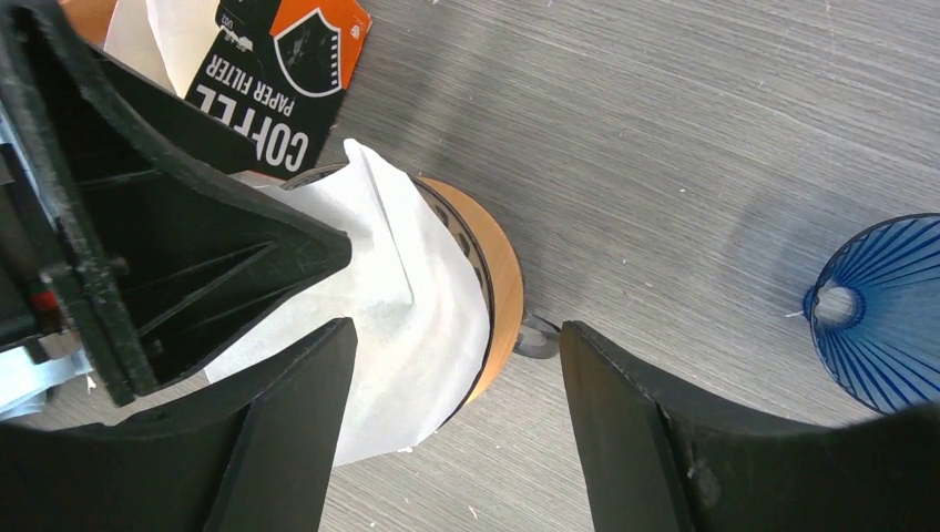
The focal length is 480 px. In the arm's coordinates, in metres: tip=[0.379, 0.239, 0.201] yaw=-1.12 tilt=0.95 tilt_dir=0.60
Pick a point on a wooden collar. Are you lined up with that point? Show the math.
Wooden collar: at (504, 277)
Spot straight below the gripper: (465, 326)
Gap right in the picture ≈ 0.008 m
Gap up in the picture ≈ 0.019 m
Picture right, in the arm's axes = (cos(yaw), sin(yaw)) = (cos(-1.12), sin(-1.12)) = (0.436, -0.900)
Picture up, in the arm's axes = (-sin(yaw), cos(yaw)) = (0.900, 0.436)
Move = gap right × picture right + gap up × picture up = 0.008 × (0.436, -0.900) + 0.019 × (0.900, 0.436) = (0.021, 0.001) m
Target = tip + move = (0.379, 0.239) + (0.021, 0.001) = (0.400, 0.240) m
Distance to move = √(0.021² + 0.001²) = 0.021 m
Lined up (within 0.02 m)? 0.021 ≥ 0.02, so no
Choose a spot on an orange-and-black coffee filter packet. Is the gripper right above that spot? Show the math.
Orange-and-black coffee filter packet: at (277, 67)
Spot straight below the gripper: (465, 326)
Gap right in the picture ≈ -0.128 m
Gap up in the picture ≈ 0.146 m
Picture right, in the arm's axes = (cos(yaw), sin(yaw)) = (cos(-1.12), sin(-1.12)) = (0.436, -0.900)
Picture up, in the arm's axes = (-sin(yaw), cos(yaw)) = (0.900, 0.436)
Move = gap right × picture right + gap up × picture up = -0.128 × (0.436, -0.900) + 0.146 × (0.900, 0.436) = (0.076, 0.179) m
Target = tip + move = (0.379, 0.239) + (0.076, 0.179) = (0.455, 0.418) m
Distance to move = √(0.076² + 0.179²) = 0.194 m
Lined up (within 0.02 m)? 0.194 ≥ 0.02, so no
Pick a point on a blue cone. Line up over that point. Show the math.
Blue cone: at (881, 310)
Spot straight below the gripper: (465, 326)
Gap right in the picture ≈ 0.205 m
Gap up in the picture ≈ 0.003 m
Picture right, in the arm's axes = (cos(yaw), sin(yaw)) = (cos(-1.12), sin(-1.12)) = (0.436, -0.900)
Picture up, in the arm's axes = (-sin(yaw), cos(yaw)) = (0.900, 0.436)
Move = gap right × picture right + gap up × picture up = 0.205 × (0.436, -0.900) + 0.003 × (0.900, 0.436) = (0.092, -0.183) m
Target = tip + move = (0.379, 0.239) + (0.092, -0.183) = (0.471, 0.056) m
Distance to move = √(0.092² + (-0.183)²) = 0.205 m
Already lined up (within 0.02 m)? 0.205 ≥ 0.02, so no
